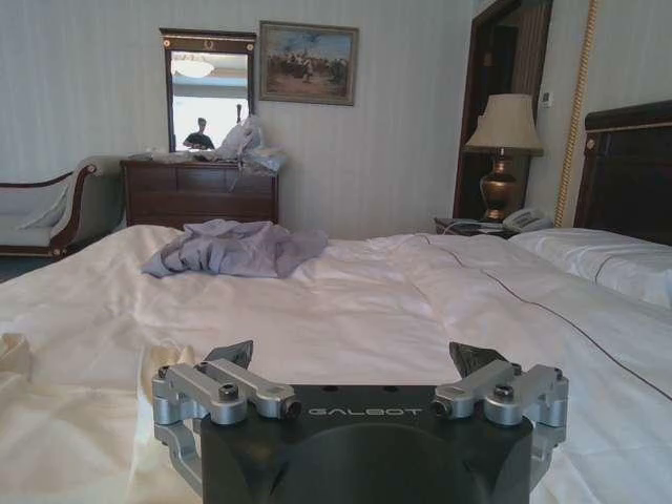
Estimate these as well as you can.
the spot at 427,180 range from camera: 3.67 m
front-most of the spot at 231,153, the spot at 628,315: The spot at 628,315
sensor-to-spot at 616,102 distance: 1.81 m
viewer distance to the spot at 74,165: 3.42 m
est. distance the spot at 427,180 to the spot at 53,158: 3.19 m
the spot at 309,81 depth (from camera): 3.40 m
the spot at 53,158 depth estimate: 3.40 m
